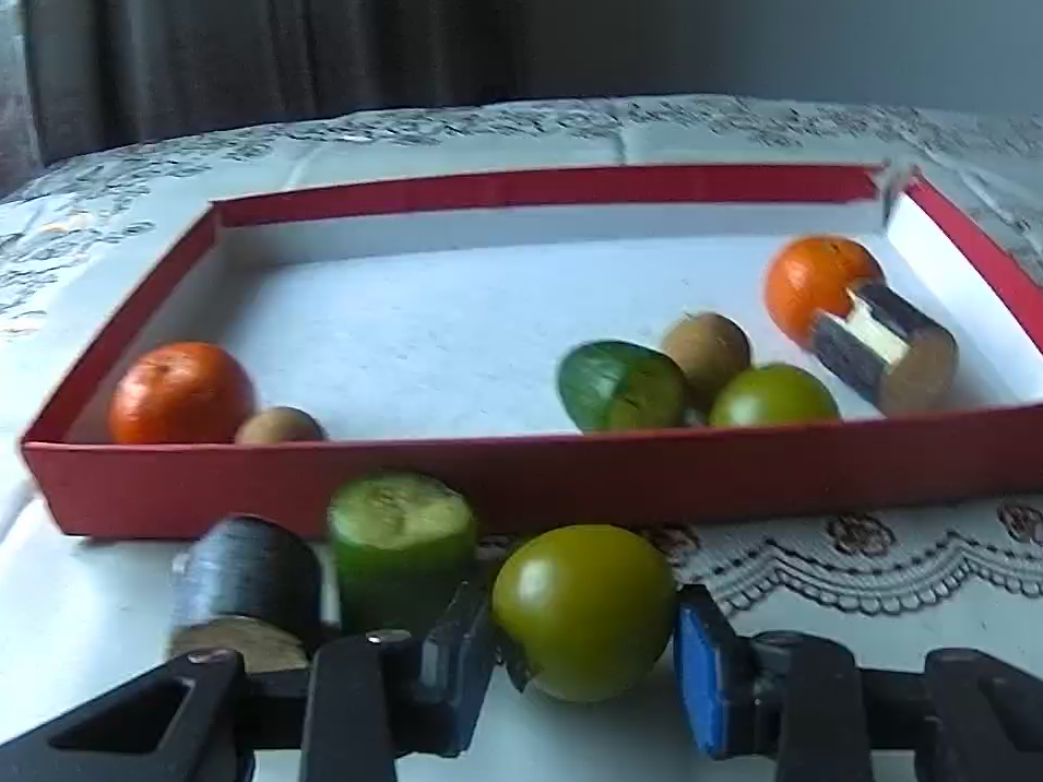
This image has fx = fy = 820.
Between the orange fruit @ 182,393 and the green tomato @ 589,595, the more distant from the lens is the orange fruit.
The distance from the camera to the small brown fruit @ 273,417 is 20.7 centimetres.
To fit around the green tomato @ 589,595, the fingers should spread 2.9 centimetres.
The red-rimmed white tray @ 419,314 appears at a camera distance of 30.5 centimetres.
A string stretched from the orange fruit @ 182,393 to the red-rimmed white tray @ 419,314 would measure 11.4 centimetres.
